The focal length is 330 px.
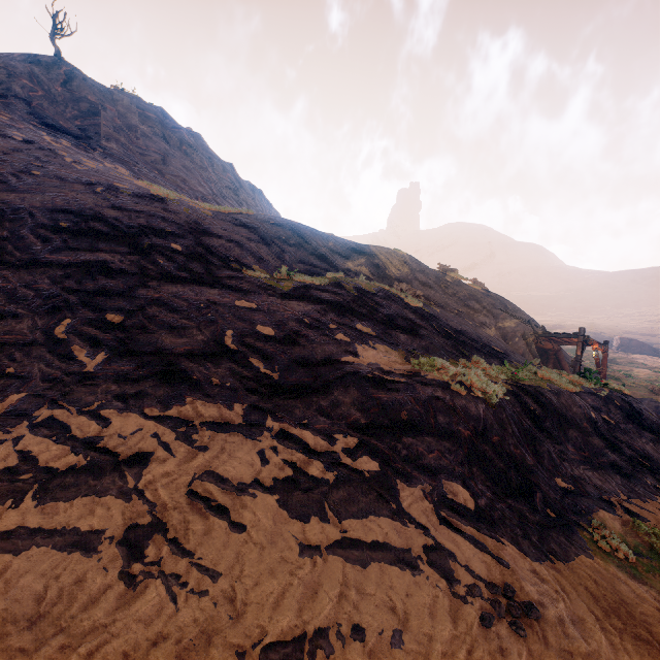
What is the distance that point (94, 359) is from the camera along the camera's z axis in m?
5.57

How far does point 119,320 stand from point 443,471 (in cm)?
659

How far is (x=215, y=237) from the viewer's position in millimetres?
11250

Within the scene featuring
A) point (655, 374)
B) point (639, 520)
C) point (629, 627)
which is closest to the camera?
point (629, 627)

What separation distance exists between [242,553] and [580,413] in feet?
28.3

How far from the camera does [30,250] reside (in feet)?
26.6

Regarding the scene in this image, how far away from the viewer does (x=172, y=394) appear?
201 inches

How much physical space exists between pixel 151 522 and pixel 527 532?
471 centimetres

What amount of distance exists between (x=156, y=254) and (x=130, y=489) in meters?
7.25

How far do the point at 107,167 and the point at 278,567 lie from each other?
19.8 m

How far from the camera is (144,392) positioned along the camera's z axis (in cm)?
505

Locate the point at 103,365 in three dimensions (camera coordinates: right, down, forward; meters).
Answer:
(-3.75, 0.59, 5.46)

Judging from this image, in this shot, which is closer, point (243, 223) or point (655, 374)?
point (243, 223)

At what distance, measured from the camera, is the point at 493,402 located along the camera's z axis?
619cm

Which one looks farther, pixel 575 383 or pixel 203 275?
pixel 575 383

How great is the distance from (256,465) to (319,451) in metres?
0.92

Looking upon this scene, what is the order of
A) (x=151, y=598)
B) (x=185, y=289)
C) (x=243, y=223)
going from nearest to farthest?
(x=151, y=598)
(x=185, y=289)
(x=243, y=223)

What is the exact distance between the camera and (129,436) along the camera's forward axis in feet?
13.8

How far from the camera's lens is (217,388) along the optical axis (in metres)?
5.41

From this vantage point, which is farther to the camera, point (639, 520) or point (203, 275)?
point (203, 275)

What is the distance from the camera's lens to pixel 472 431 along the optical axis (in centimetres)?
550

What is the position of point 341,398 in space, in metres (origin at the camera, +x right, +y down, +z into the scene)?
(0.20, 1.16, 5.60)

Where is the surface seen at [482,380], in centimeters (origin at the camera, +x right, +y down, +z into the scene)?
(309, 102, 670)
